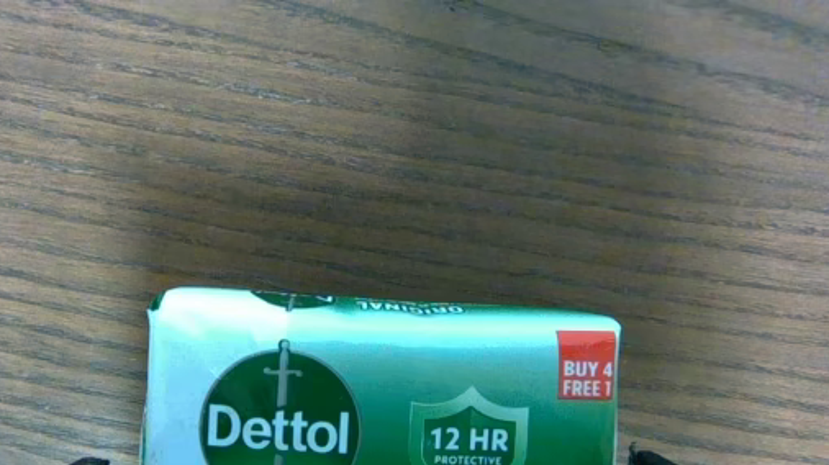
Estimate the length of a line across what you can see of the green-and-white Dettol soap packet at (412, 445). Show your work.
Real size ≈ 8.3 cm
Edges: (144, 437), (613, 452)
Apparent size = √((613 - 144)² + (452 - 437)²) = 469 px
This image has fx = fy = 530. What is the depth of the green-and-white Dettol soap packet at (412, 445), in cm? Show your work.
Depth = focal length · real size / apparent size = 530 · 8.3 / 469 = 9.4 cm
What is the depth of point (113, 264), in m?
0.12
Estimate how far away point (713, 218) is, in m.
0.12
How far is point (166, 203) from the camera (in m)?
0.12
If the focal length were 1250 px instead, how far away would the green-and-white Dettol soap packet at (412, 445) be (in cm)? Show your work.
Depth = focal length · real size / apparent size = 1250 · 8.3 / 469 = 22.1 cm
